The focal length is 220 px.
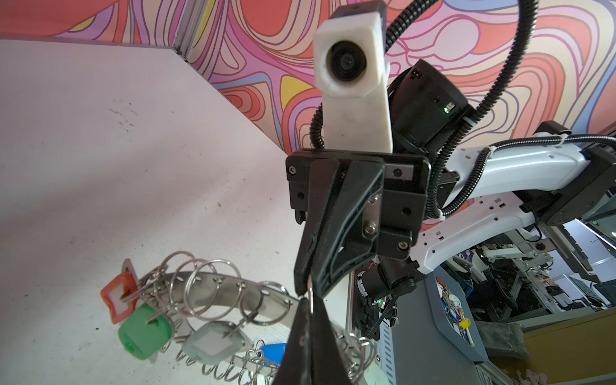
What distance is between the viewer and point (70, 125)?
1.014 ft

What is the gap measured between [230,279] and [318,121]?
0.112 meters

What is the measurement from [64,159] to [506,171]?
56.9 centimetres

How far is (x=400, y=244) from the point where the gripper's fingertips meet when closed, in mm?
90

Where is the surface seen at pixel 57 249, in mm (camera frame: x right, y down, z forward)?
(-266, 59, 227)

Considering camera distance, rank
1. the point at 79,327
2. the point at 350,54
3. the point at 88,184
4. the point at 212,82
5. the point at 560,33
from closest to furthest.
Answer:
the point at 350,54
the point at 79,327
the point at 88,184
the point at 560,33
the point at 212,82

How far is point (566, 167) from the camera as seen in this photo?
0.281 m

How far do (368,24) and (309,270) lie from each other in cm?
11.3

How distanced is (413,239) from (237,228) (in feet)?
1.019

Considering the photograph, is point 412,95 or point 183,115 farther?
point 183,115

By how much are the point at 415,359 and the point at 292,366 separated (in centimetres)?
57.6

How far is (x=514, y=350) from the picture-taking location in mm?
1763

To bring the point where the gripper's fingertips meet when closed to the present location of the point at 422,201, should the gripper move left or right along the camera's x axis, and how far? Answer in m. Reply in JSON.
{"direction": "right", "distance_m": 0.078}

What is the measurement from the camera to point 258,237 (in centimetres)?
40.6

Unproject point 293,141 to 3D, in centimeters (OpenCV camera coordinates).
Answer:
(-5.6, -15.0, 72.6)

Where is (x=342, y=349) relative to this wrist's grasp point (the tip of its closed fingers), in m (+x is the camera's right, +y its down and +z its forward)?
(0.023, 0.051, 0.052)

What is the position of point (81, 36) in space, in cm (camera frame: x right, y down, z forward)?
(-46.5, -28.9, 43.8)

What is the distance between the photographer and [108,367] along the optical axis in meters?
0.202

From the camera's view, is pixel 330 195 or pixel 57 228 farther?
pixel 57 228

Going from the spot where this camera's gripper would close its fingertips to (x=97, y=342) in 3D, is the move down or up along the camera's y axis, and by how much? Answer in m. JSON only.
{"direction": "down", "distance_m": 0.087}

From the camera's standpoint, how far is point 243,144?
555 millimetres

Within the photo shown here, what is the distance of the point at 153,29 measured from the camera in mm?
558

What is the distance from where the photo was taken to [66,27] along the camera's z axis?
16.10 inches

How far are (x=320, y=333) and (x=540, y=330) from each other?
2.851 metres

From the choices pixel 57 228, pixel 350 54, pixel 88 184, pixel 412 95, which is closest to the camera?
pixel 350 54

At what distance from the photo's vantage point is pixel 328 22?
4.42 inches

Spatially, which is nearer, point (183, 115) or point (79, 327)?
point (79, 327)
